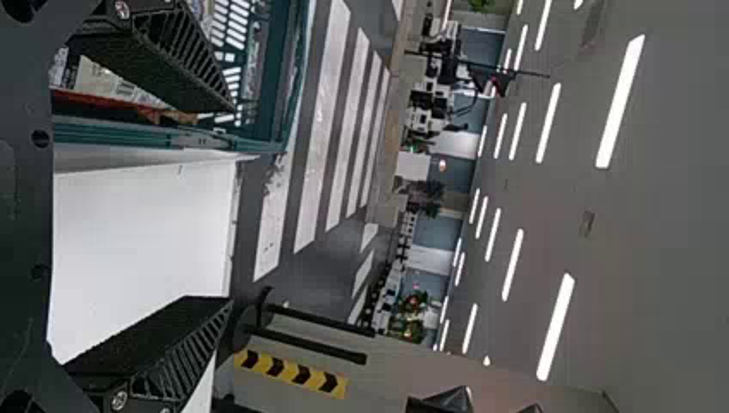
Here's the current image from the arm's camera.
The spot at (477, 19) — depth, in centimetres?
That's 1319.7 cm.
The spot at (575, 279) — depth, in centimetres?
That's 381.2 cm.
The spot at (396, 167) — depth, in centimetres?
That's 861.7 cm.
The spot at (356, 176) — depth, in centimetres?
That's 521.1 cm.
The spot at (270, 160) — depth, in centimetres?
That's 249.9 cm.
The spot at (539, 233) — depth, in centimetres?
That's 530.5 cm.
